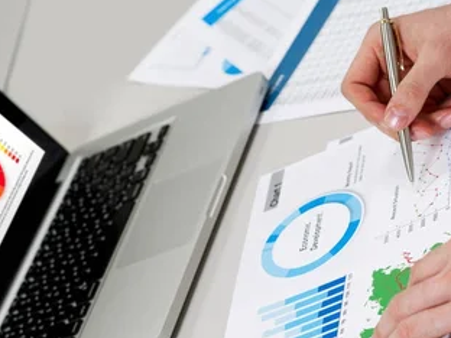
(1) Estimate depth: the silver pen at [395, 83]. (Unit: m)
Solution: Approximately 0.852 m.
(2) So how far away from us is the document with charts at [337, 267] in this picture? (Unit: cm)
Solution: Approximately 81.0 cm.
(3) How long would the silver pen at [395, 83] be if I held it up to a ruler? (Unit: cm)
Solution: Approximately 13.0 cm.
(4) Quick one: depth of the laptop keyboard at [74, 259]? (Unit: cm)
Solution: Approximately 100.8 cm.
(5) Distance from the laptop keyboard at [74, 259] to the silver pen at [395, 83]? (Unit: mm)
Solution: Approximately 341 mm.
